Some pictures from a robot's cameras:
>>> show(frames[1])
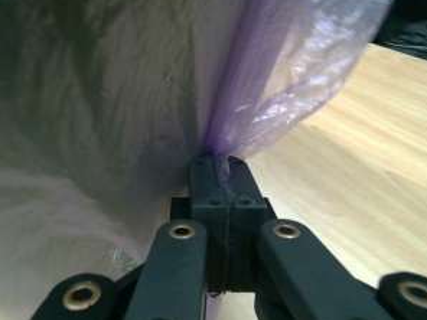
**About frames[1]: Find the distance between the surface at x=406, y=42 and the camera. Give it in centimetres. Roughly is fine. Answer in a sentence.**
Its depth is about 170 centimeters.

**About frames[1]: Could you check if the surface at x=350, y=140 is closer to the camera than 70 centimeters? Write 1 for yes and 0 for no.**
1

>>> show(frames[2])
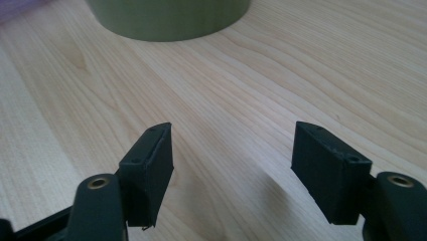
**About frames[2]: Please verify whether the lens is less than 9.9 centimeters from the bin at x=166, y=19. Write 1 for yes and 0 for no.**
0

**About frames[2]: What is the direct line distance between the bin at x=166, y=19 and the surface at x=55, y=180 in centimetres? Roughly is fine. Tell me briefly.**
13 centimeters

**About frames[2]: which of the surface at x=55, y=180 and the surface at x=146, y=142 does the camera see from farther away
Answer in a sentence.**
It's the surface at x=55, y=180.

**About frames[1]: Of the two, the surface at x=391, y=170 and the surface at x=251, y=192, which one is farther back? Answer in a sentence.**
The more distant is the surface at x=391, y=170.

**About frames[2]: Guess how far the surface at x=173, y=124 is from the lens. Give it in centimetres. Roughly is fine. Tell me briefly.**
Somewhere near 14 centimeters.

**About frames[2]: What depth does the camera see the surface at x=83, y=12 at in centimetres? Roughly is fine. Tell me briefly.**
Somewhere near 21 centimeters.

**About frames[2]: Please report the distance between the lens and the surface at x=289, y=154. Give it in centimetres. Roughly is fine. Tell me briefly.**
Looks like 13 centimeters.

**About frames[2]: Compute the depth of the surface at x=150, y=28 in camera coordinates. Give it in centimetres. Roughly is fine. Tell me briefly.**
Around 17 centimeters.

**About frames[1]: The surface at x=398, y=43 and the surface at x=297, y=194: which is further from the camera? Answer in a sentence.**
My answer is the surface at x=398, y=43.

